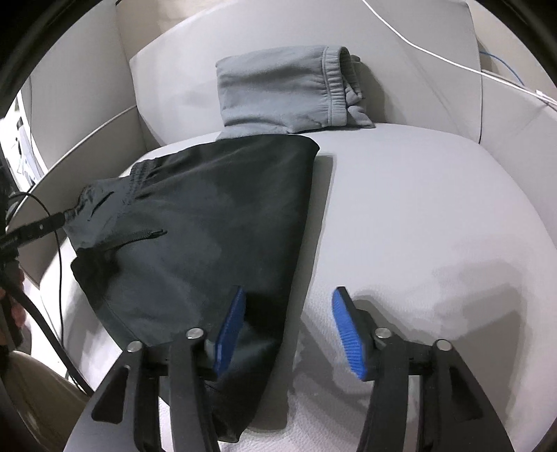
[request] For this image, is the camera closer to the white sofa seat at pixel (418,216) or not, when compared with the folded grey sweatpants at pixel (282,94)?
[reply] Yes
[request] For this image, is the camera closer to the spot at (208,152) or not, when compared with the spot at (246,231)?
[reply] No
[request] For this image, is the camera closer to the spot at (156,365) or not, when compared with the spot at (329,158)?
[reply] Yes
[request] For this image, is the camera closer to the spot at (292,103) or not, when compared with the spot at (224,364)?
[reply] No
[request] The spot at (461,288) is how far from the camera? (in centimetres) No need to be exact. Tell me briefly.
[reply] It's 12 cm away.
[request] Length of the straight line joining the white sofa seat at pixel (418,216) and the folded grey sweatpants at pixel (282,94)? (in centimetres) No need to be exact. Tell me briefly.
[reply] Around 33 cm, point to point.
